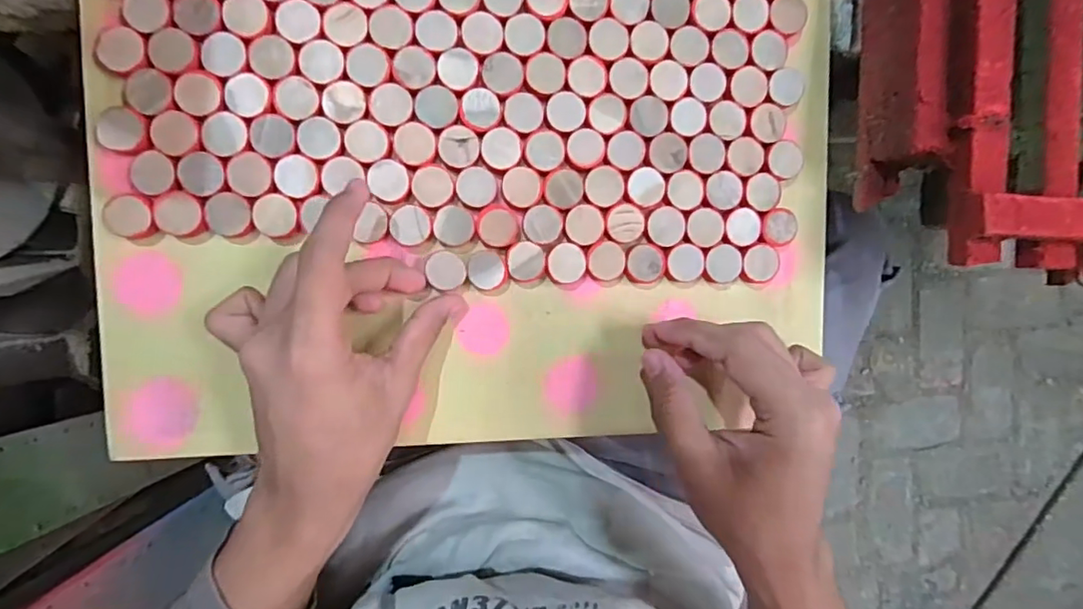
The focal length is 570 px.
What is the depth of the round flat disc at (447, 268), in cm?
30.4
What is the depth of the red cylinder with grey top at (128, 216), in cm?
28.3
